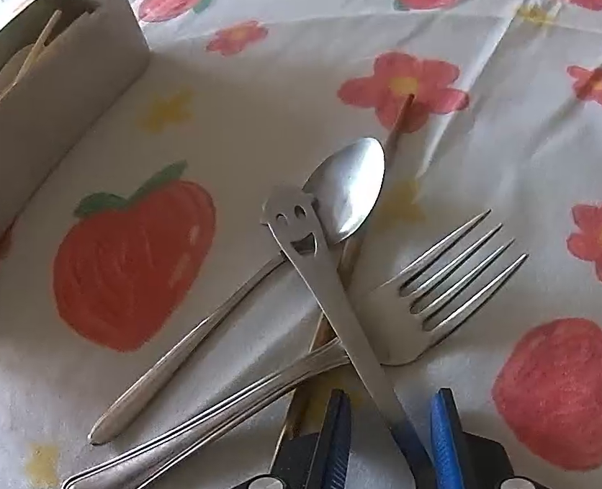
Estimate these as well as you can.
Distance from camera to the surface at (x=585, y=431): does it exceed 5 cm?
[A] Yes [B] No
[A]
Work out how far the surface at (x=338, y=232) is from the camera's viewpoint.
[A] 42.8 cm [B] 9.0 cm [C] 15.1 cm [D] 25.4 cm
[C]
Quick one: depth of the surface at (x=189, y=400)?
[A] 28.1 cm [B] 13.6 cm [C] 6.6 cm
[B]
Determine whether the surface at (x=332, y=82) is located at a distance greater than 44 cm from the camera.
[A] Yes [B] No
[B]
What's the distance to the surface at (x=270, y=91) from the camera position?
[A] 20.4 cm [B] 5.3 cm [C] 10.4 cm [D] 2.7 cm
[A]
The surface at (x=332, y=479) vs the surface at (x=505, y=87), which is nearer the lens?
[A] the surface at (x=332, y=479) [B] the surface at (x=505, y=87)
[A]
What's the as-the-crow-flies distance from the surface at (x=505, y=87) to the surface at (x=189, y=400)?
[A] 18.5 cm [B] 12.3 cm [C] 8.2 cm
[A]
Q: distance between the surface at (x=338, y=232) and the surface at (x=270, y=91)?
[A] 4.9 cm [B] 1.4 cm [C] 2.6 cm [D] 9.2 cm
[D]
